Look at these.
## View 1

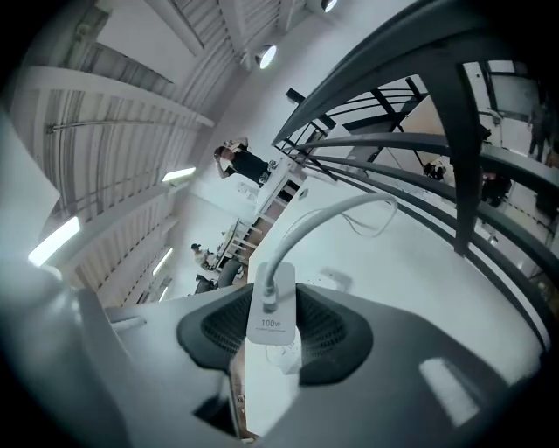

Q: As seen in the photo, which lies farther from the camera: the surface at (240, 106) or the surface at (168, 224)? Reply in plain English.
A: The more distant is the surface at (168, 224).
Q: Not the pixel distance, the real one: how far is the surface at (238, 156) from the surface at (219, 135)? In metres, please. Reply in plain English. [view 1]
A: About 1.95 metres apart.
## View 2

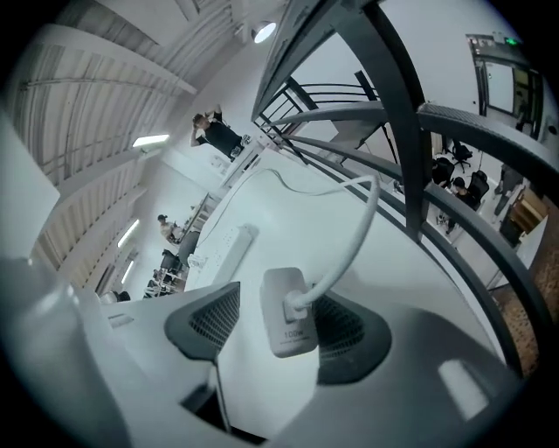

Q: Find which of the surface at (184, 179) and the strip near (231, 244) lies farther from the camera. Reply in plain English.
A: The surface at (184, 179) is further away.
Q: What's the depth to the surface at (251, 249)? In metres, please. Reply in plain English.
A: The surface at (251, 249) sits about 0.22 metres away.
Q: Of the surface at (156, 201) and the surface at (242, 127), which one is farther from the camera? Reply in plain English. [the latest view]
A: It's the surface at (156, 201).
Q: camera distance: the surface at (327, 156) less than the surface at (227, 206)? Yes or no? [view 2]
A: No
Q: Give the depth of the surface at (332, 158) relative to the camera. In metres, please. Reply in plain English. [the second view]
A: About 2.88 metres.
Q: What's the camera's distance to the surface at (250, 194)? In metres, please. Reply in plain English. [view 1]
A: I'd estimate 3.60 metres.
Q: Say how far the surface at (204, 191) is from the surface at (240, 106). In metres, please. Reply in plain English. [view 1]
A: Somewhere around 2.48 metres.
